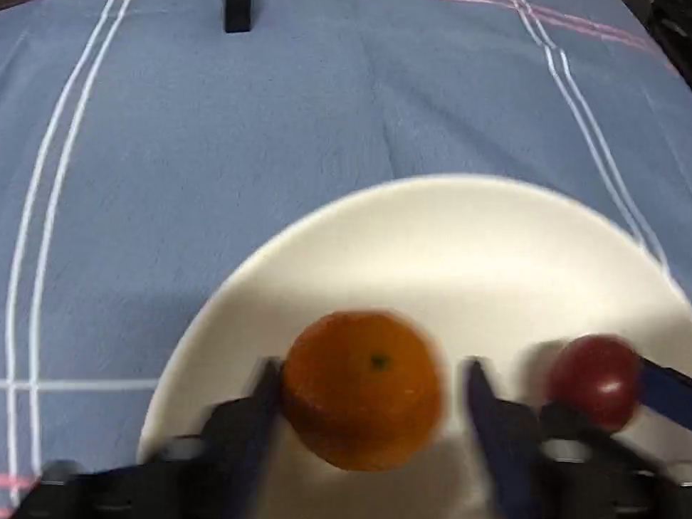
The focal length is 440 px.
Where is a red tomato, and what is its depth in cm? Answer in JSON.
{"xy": [594, 375], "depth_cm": 13.7}
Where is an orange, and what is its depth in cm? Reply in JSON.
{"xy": [361, 375], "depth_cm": 10.4}
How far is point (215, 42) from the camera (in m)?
0.231
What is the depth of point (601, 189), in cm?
23.3
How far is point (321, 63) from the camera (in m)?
0.234
